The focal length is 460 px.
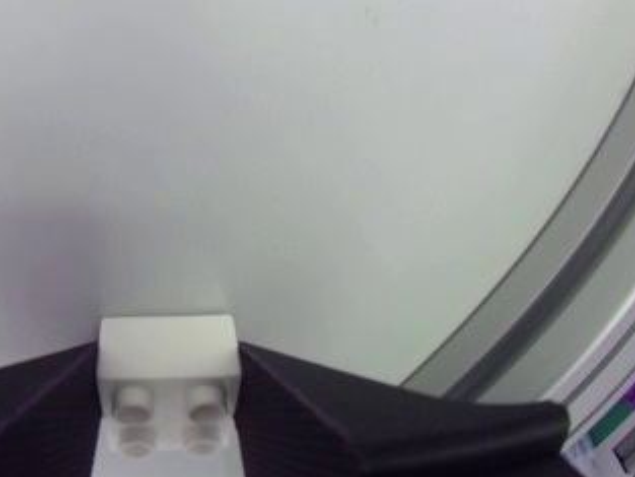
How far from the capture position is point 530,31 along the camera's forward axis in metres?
0.10

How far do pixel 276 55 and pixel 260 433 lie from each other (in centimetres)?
7.1

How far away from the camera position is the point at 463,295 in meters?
0.14

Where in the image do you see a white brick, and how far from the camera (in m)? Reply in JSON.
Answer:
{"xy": [169, 350], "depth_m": 0.096}

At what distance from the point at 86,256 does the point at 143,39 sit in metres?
0.05

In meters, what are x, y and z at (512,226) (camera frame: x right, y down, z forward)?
(0.059, -0.003, 0.128)

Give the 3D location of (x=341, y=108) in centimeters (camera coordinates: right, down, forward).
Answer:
(0.6, -2.6, 9.2)

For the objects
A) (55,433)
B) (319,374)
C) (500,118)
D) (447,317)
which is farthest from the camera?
(447,317)

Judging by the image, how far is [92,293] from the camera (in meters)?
0.10

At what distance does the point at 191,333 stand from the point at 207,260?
0.058 feet

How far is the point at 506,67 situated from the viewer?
10.0cm

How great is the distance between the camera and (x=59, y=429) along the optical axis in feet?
0.20

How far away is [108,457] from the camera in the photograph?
0.437 feet

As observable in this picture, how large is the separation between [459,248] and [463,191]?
18 mm

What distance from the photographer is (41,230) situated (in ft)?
0.27

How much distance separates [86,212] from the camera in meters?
0.09

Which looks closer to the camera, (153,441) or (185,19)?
(185,19)

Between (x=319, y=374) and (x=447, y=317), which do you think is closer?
(x=319, y=374)
